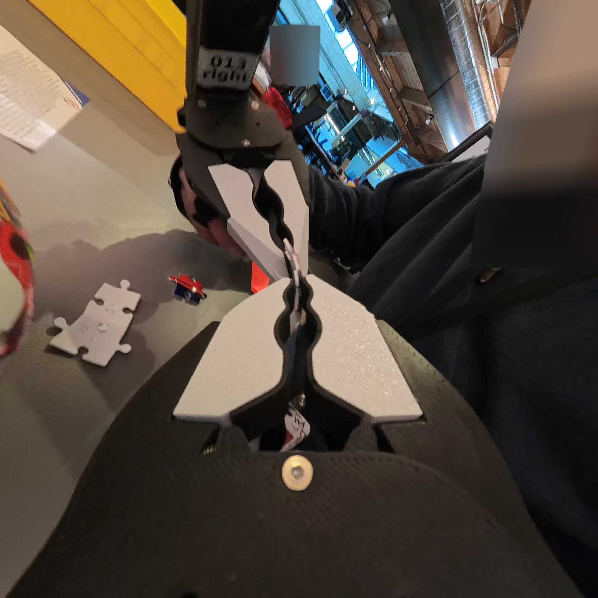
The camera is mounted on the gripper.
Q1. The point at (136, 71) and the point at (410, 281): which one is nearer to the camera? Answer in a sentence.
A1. I'd say the point at (410, 281).

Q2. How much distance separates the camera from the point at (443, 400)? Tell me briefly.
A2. 6.6cm or so.

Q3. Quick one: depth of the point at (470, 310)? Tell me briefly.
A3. Close to 24.2cm.

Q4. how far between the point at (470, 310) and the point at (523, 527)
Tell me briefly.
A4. Best guess: 23.5cm.

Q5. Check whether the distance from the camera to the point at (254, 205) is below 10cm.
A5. no

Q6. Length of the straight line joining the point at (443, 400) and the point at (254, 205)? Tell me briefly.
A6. Somewhere around 15.6cm.

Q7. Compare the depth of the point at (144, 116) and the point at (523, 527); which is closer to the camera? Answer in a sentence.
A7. The point at (523, 527) is in front.

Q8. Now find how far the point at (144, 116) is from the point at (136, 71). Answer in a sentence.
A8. It comes to 5.8cm.

